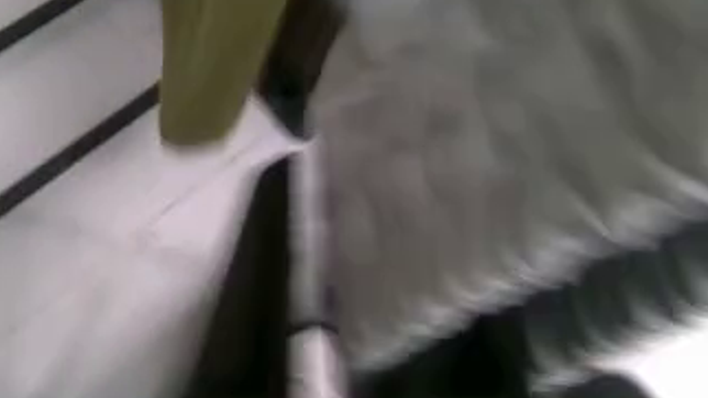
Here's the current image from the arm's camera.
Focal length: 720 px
Is the surface at (93, 396) less than 11 inches out from the lens? Write 1 for yes and 0 for no.
0

From this vantage point, how far off is the surface at (201, 295) (inches)? Roughly is fine. Write numbers in words.
Twenty-eight inches

Would the surface at (29, 256) be more than 34 inches from the camera in this shot? Write 1 for yes and 0 for no.
0

Camera distance of the surface at (115, 278) (inches)? Roughly is fine. Write numbers in words.
Twenty-seven inches

camera to the surface at (141, 170) distance pls
Give it in inches. Roughly is fine. Write numbers in words.
Twenty-eight inches

The surface at (124, 324) — depth (inches)? Roughly is fine. Write numbers in words.
Twenty-seven inches

The surface at (100, 56) — depth (inches)? Roughly is fine. Write numbers in words.
Twenty-nine inches

